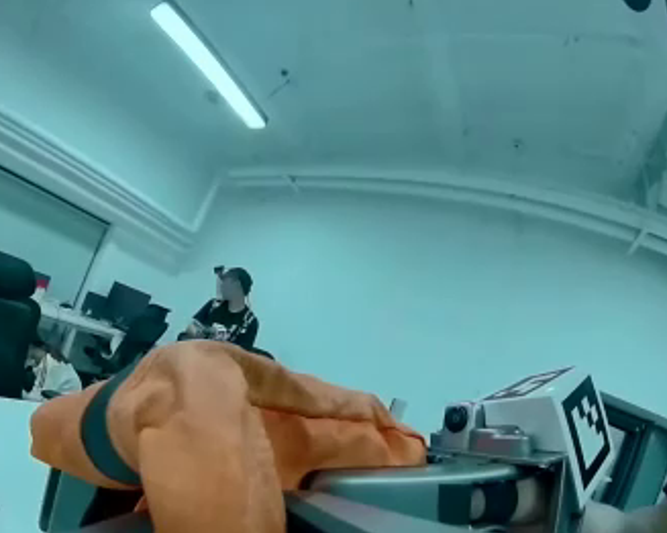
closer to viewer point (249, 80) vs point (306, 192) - Point (249, 80).
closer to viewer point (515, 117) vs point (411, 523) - Point (411, 523).
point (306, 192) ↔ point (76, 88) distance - 8.1 feet.
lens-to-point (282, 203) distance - 11.0 feet.
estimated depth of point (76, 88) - 7.2 feet.
